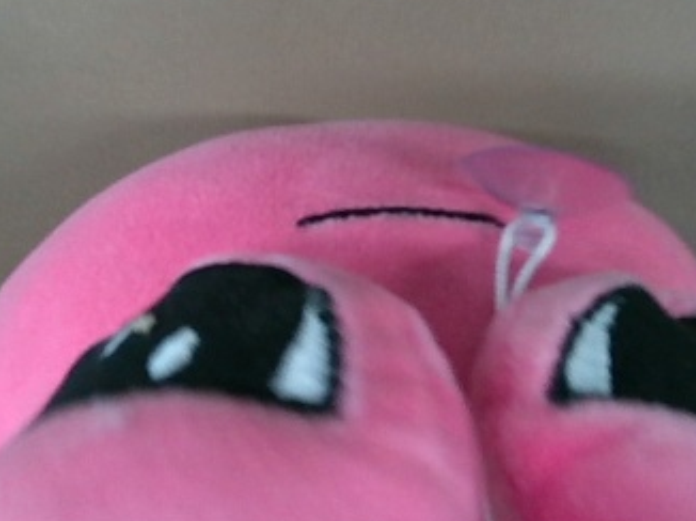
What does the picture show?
It shows a close-up of a pink plush toy with bulging black and white eyes and a thin stitched black line.
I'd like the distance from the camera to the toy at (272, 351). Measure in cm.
roughly 10.6cm
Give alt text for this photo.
Close-up of a pink plush toy with big dark eyes against a plain background.
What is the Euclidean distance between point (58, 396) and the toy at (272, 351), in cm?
roughly 2.8cm
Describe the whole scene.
A soft pink plush toy fills most of the view, with two bulging black and white eyes near the bottom. A thin black line is stitched above them, and a small white loop hangs near a pinkish-purple patch on the right. The background is a plain grayish-brown surface.
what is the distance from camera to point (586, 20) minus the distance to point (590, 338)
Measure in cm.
roughly 9.8cm
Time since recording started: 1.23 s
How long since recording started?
It has been 1.23 s since recording started.
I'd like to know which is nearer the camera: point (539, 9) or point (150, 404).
point (150, 404)
